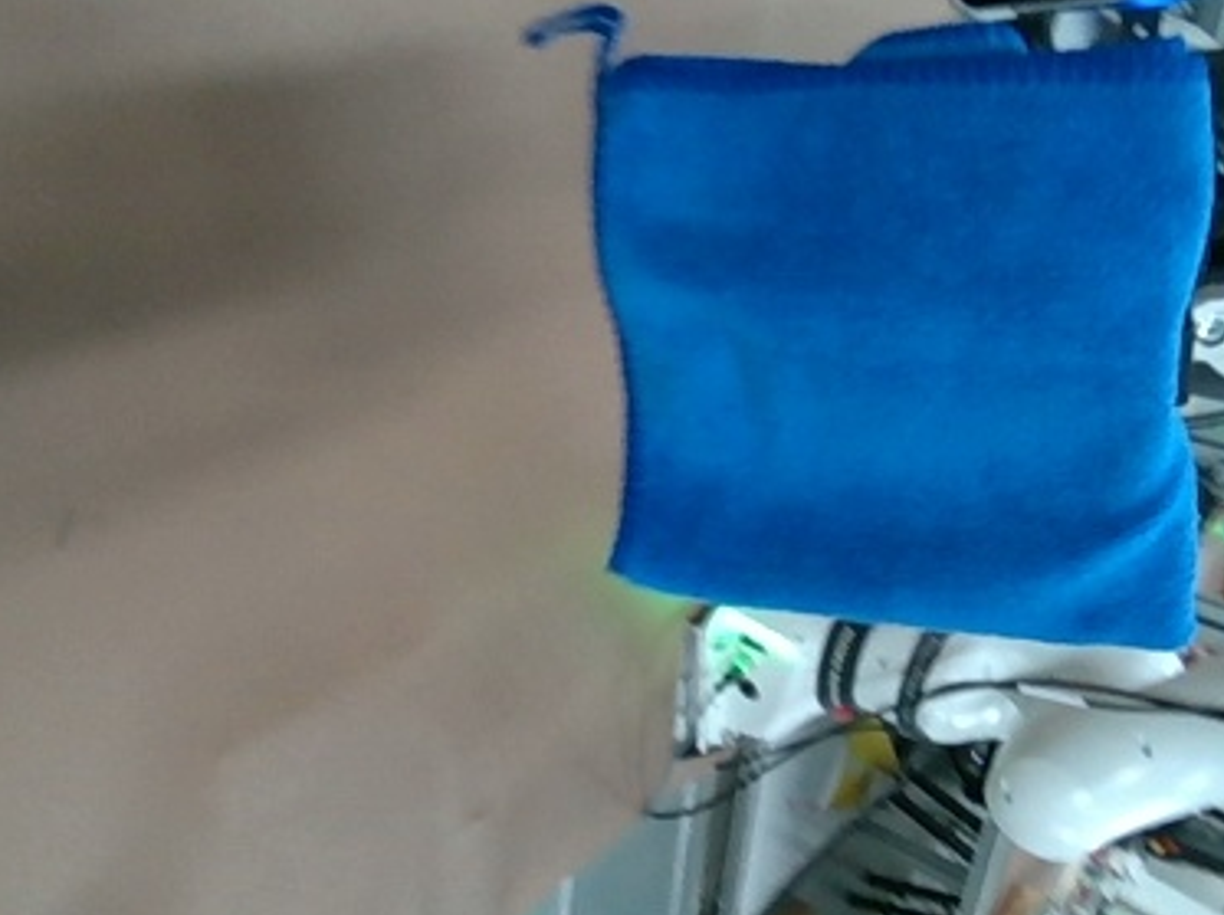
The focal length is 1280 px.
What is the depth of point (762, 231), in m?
0.302
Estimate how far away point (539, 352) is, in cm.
84.4
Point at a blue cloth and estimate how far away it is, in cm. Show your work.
Pixel: (900, 270)
Edges: (610, 314), (1180, 343)
Size in pixels = √((1180 − 610)² + (343 − 314)²) = 571 px
True size ≈ 13.5 cm
Depth = focal length × true size / size in pixels = 1280 × 13.5 / 571 = 30.3 cm
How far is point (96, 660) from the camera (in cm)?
64.0
